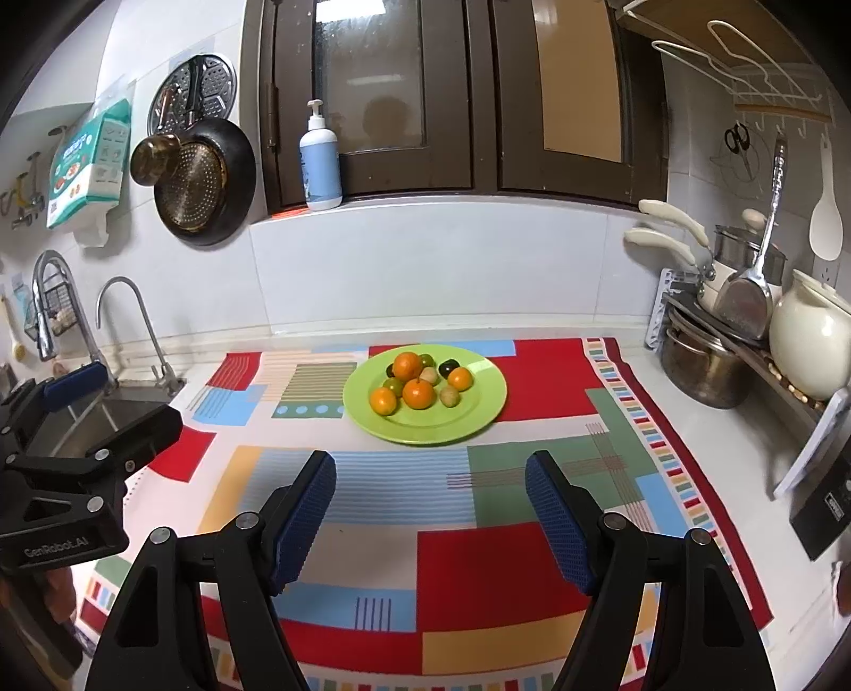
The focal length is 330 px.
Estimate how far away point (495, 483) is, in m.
0.315
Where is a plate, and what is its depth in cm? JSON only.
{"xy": [439, 423], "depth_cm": 39.0}
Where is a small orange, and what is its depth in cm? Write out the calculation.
Location: (418, 392)
Edges: (402, 394), (435, 394)
Size in pixels = 435 − 402 = 33 px
Physical size ≈ 4.1 cm
Depth = focal length × physical size / size in pixels = 330 × 4.1 / 33 = 41.0 cm
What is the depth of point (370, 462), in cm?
34.7
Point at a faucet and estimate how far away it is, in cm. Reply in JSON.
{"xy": [166, 377], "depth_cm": 46.9}
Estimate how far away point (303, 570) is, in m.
0.232
